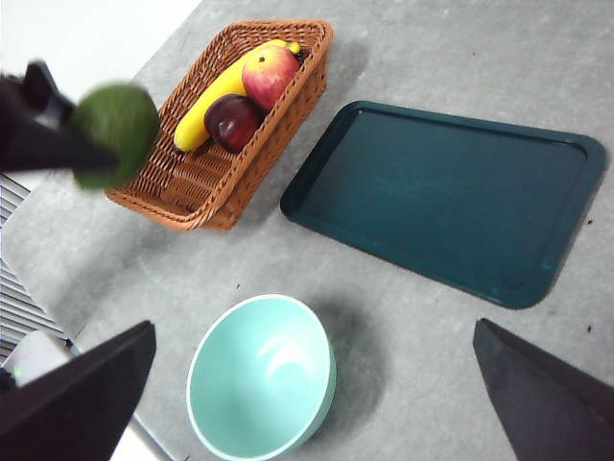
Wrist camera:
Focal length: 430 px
### I need the basket at [251, 165] lined up with the gripper without moving the gripper. Should I move it left or right, as it appears in the image?
Right

### gripper needs to line up with the bowl at [261, 376] — move left or right?
Left

### Considering only down and up in the image, which one brings the gripper closer to the bowl at [261, 376]?
Down

